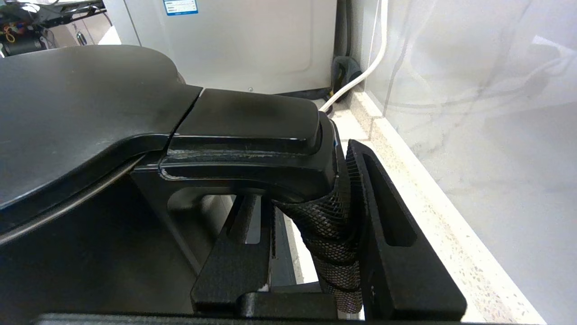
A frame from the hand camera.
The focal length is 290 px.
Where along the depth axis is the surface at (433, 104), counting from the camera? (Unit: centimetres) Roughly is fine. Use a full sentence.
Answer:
The camera is separated from the surface at (433, 104) by 32 cm.
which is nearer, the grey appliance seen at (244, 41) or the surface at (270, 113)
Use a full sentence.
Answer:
Of the grey appliance seen at (244, 41) and the surface at (270, 113), the lower depth value goes to the surface at (270, 113).
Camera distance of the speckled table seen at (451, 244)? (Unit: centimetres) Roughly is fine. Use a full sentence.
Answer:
The range from the camera to the speckled table seen at (451, 244) is 30 cm.
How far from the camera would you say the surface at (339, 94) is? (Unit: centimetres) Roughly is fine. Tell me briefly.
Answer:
The surface at (339, 94) is at a depth of 42 cm.
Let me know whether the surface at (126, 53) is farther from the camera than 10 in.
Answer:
No
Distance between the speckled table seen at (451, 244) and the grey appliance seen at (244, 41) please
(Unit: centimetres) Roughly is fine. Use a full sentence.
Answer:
The real-world distance between the speckled table seen at (451, 244) and the grey appliance seen at (244, 41) is approximately 38 cm.
